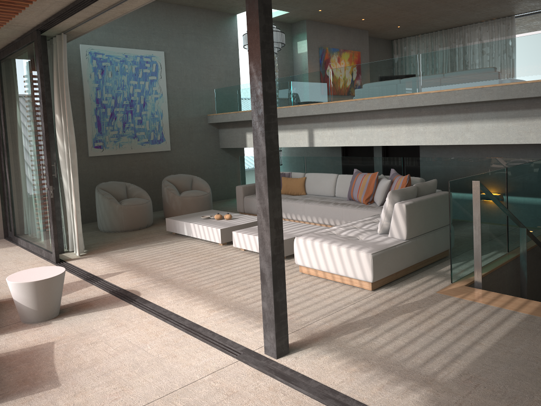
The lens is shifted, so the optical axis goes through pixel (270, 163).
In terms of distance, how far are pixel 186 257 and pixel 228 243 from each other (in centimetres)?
80

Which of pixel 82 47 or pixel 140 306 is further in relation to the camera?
pixel 82 47

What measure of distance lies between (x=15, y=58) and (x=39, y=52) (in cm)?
104

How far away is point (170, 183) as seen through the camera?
28.7ft

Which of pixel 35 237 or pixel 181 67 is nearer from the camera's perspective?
pixel 35 237

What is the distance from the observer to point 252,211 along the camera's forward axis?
8.15 metres

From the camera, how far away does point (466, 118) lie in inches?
255

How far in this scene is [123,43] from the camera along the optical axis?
9.09 m

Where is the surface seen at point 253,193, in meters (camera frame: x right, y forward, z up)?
(-0.31, 8.47, -0.53)

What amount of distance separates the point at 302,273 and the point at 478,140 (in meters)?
3.22

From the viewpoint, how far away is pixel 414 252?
4.72m

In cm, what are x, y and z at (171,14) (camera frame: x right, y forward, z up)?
(-208, 980, 314)

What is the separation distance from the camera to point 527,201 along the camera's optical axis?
226 inches

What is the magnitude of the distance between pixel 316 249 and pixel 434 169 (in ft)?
11.6

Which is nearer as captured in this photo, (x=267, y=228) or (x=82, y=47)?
(x=267, y=228)

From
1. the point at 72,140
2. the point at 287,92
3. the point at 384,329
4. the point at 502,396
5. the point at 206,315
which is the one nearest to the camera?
the point at 502,396

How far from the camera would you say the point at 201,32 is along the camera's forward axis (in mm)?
10320

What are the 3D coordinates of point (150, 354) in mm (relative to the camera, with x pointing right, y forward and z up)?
(-859, 3337, -1366)

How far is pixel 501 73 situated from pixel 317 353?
4.58 meters

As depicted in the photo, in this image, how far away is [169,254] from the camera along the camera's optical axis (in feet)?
19.9

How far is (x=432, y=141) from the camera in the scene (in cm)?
687

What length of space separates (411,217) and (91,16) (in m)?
4.18

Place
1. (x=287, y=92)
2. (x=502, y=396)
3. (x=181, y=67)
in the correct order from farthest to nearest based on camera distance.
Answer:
(x=181, y=67), (x=287, y=92), (x=502, y=396)
